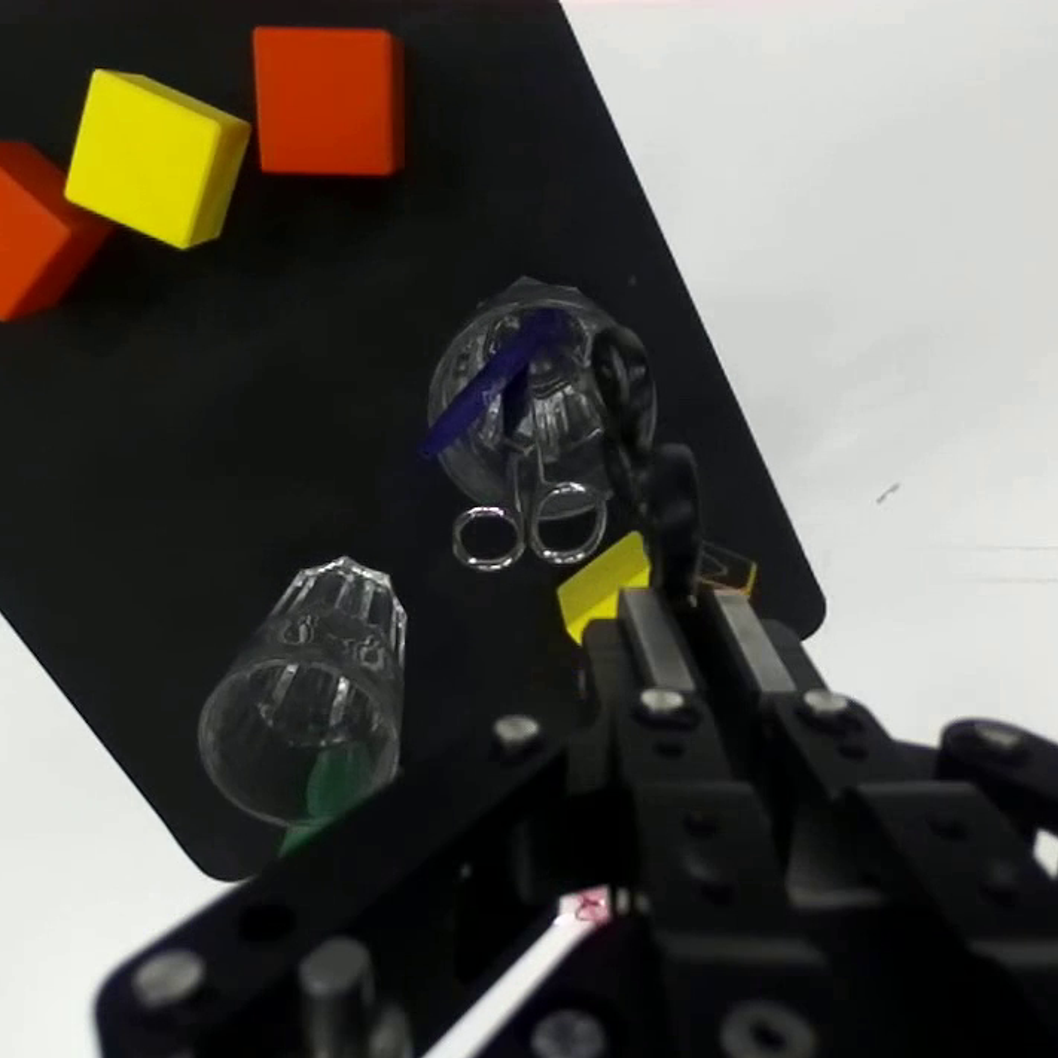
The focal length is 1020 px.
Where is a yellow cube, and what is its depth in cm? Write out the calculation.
Location: (159, 143)
Edge pixels: (127, 227), (180, 93)
Span in the image = √((180 − 127)² + (227 − 93)²) = 144 px
Real span ≈ 5.4 cm
Distance = focal length × real span / span in the image = 1020 × 5.4 / 144 = 38.2 cm
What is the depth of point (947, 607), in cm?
50.3
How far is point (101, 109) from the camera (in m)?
0.38
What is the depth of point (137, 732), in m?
0.54
